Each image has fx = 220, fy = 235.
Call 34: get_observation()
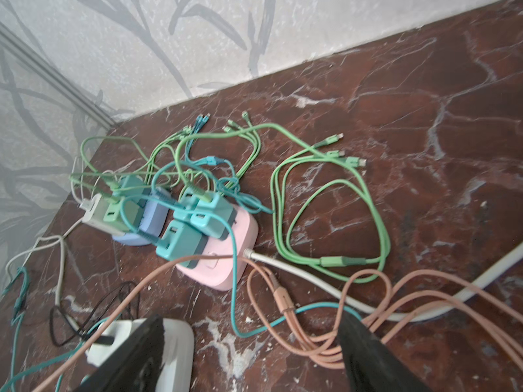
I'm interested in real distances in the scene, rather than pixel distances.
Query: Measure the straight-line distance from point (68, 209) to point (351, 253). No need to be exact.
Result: roughly 0.70 metres
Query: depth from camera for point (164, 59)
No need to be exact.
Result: roughly 0.53 metres
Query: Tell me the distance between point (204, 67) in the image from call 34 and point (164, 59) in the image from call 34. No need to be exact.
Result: roughly 0.10 metres
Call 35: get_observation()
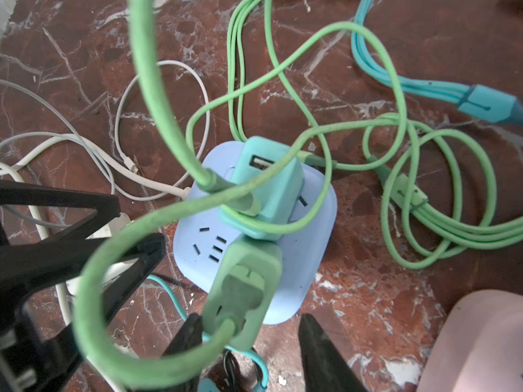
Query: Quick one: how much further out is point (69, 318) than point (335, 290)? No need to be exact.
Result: roughly 0.04 metres
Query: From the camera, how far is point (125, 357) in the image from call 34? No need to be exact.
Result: roughly 0.07 metres
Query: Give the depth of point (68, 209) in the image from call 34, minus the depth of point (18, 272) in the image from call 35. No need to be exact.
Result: 0.50 metres
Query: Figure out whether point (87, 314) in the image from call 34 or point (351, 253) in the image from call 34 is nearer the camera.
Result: point (351, 253) in the image from call 34
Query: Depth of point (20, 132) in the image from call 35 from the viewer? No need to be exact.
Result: roughly 0.25 metres
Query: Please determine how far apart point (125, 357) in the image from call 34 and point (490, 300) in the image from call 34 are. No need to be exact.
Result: roughly 0.23 metres
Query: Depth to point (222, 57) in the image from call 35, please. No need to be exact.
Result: roughly 0.20 metres
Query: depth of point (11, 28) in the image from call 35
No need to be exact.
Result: roughly 0.28 metres
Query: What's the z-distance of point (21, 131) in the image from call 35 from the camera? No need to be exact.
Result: roughly 0.25 metres
